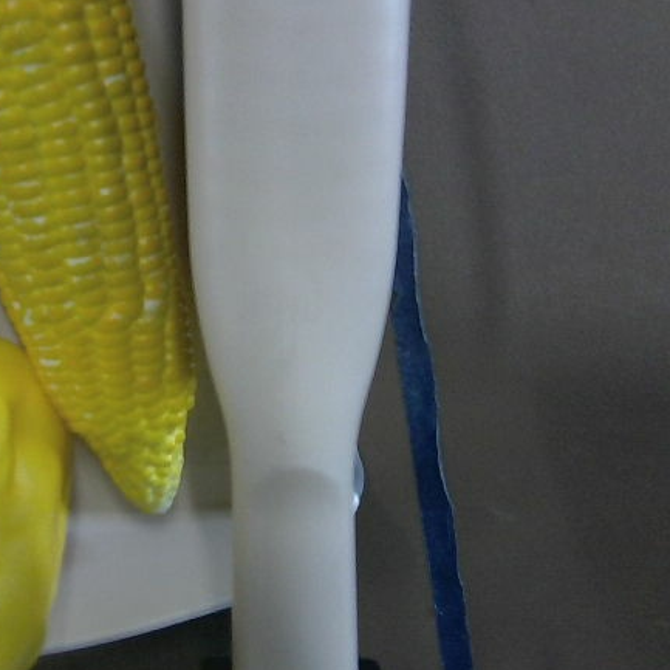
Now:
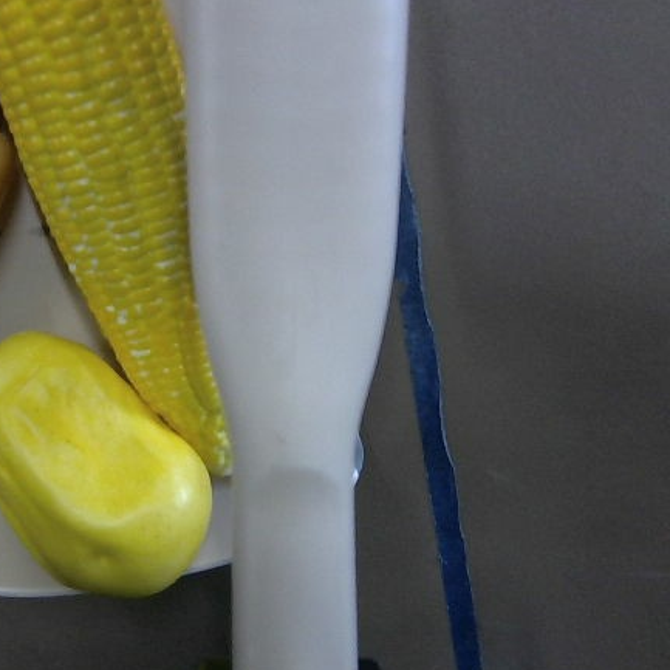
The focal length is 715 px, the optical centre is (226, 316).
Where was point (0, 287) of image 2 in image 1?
out of view
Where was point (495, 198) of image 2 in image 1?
[509, 197]
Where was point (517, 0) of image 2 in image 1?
out of view
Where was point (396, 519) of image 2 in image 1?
[387, 563]
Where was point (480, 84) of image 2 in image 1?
[495, 63]
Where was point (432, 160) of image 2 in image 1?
[438, 150]
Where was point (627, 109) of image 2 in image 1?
[661, 97]
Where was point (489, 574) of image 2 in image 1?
[490, 626]
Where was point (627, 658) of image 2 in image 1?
out of view
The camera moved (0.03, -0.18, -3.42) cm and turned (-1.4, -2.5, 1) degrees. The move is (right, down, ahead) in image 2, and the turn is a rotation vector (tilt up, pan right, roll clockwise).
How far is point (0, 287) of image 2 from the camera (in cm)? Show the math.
Same point in image 1: out of view, so can't triangulate
Estimated depth ≈ 25.5 cm
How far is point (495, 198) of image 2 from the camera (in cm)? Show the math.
Same point in image 1: (509, 197)
Lens distortion: small
Corrected for the turn = (509, 197) rotated by (1.4, 2.5, -1) degrees = (545, 171)
Disparity in x = 545 - 495 = 50 px
Pixels from centre = 545 - 226 = 319 px
Depth = (focal length * move right - pixels from centre * move ahead) / disparity = (715 * 0.03 - 319 * (-3.42)) / 50 = (21.45 - (-1090.98)) / 50 = 1112.43 / 50 = 22.2 cm
